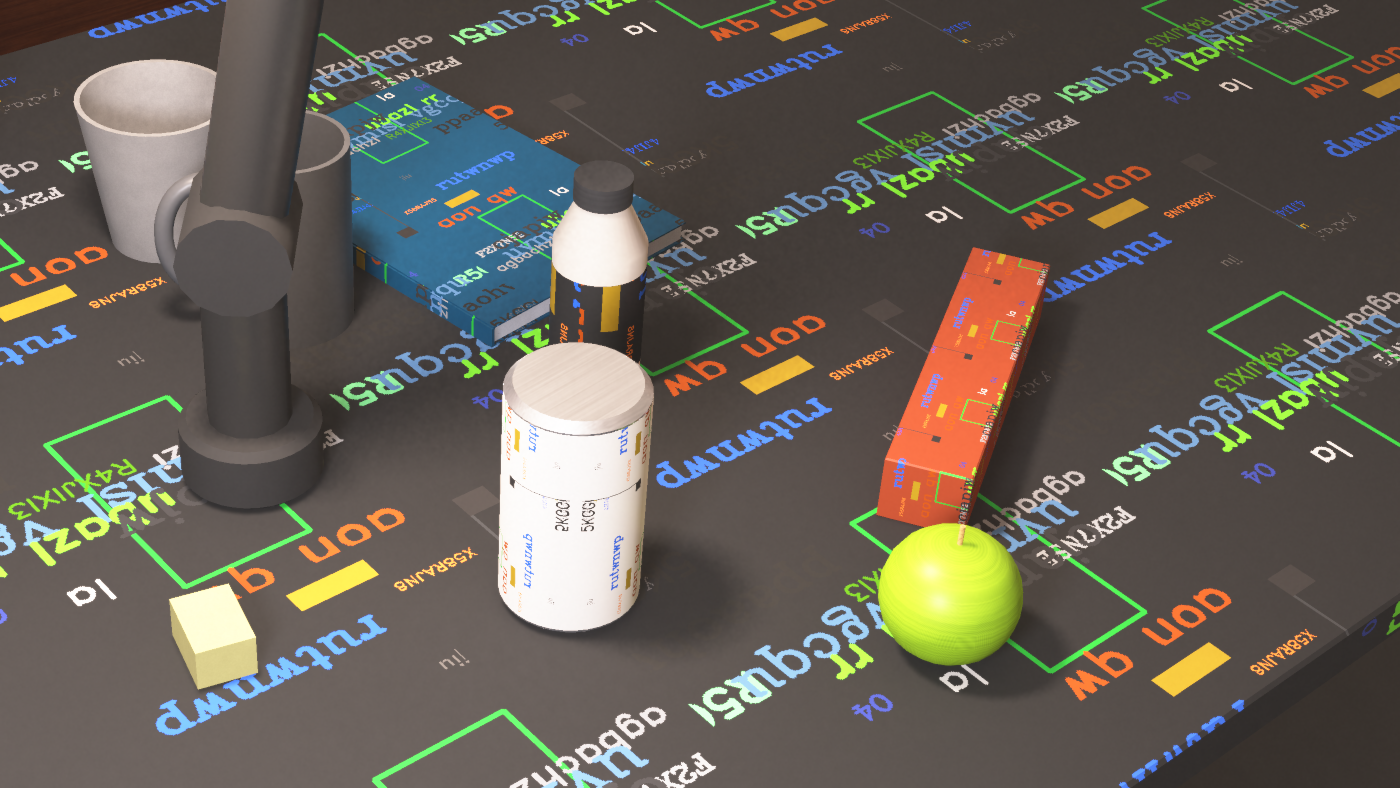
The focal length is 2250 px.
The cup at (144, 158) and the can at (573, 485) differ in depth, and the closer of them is the can.
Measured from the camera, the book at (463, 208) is 129 centimeters away.
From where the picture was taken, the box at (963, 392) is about 114 centimeters away.
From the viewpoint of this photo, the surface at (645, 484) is 101 centimeters away.
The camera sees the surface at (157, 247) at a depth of 116 centimeters.
